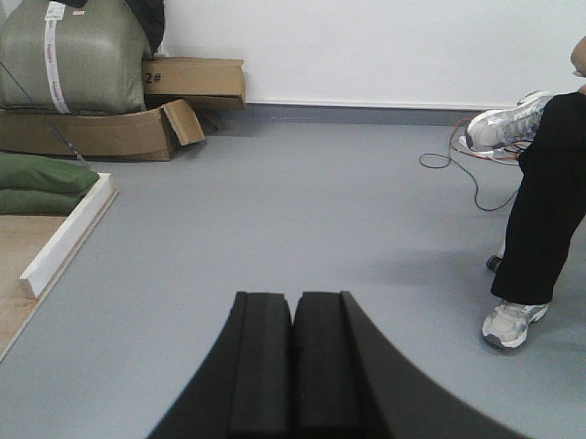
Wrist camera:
the spot at (x=374, y=78) depth estimate: 8.3 feet
shallower of the spot at (x=306, y=388) and the spot at (x=45, y=396): The spot at (x=306, y=388)
the spot at (x=208, y=234) distance to camera: 5.7 feet
farther one between the spot at (x=368, y=91) and the spot at (x=537, y=239): The spot at (x=368, y=91)
the spot at (x=399, y=125) depth from viewpoint: 8.8 feet
